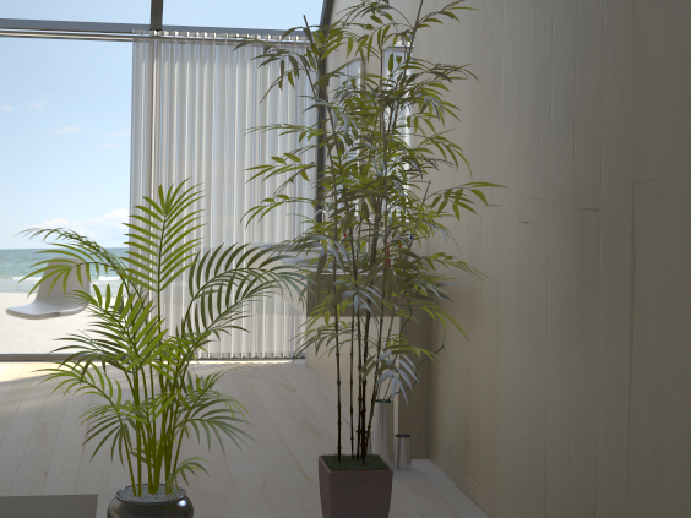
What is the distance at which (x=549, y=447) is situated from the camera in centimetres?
335

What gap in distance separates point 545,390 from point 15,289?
14473mm

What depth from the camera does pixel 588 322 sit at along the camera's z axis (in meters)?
3.06

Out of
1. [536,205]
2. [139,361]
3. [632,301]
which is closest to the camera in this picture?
[632,301]

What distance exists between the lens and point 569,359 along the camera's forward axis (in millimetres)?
3194

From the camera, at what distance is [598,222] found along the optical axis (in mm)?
2988

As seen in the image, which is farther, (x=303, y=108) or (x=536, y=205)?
(x=303, y=108)

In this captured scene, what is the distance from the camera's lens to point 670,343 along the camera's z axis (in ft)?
8.55

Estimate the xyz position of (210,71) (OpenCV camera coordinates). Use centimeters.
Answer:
(-86, -120, 683)

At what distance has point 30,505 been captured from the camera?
3.95 meters

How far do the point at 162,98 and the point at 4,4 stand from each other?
10782 millimetres

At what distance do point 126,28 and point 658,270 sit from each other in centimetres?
490

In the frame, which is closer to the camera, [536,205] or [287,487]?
[536,205]

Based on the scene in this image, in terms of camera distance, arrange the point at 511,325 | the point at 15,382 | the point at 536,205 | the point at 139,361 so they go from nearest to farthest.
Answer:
the point at 139,361, the point at 536,205, the point at 511,325, the point at 15,382

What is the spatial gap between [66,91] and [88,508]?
44.5 ft

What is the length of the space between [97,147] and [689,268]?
15126 millimetres

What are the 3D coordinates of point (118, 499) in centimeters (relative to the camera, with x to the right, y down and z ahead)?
(-67, 71, 324)

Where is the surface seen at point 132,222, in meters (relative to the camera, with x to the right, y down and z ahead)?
(-1.34, -0.23, 6.80)

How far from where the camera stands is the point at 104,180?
1685 cm

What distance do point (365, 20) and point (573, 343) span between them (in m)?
3.18

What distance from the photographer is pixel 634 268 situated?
2785 millimetres

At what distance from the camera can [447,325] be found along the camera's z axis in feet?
14.4
